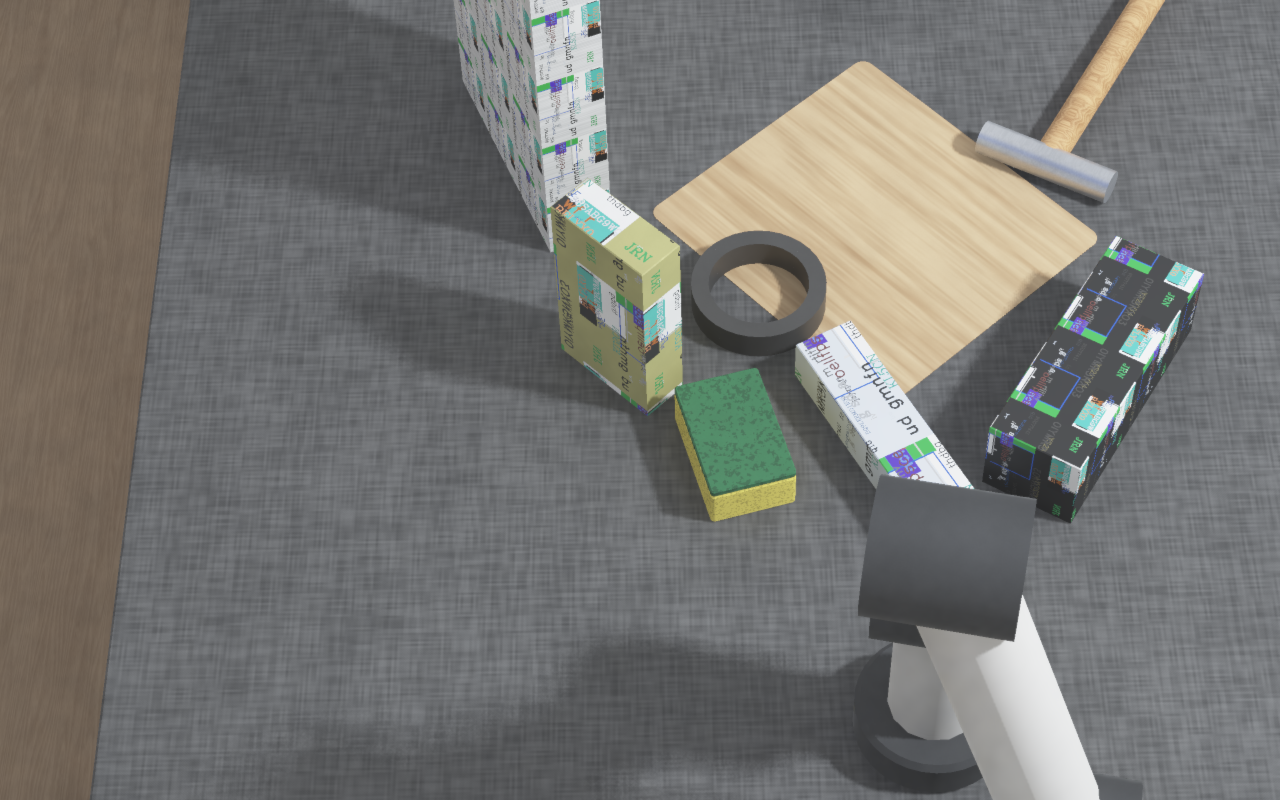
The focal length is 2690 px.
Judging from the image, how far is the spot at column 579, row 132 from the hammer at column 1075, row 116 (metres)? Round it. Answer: About 0.4 m.
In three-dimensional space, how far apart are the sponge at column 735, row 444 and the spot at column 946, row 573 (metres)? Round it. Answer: About 0.5 m.
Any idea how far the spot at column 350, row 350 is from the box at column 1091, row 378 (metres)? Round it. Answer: Approximately 0.6 m.
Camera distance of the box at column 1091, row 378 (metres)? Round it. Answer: Maybe 1.9 m.
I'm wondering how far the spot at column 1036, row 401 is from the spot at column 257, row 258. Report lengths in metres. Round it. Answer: 0.6 m
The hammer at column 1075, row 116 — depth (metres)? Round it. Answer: 2.1 m.
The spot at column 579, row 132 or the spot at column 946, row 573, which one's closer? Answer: The spot at column 946, row 573, it seems.
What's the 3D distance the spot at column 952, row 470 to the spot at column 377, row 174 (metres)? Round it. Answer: Roughly 0.5 m.
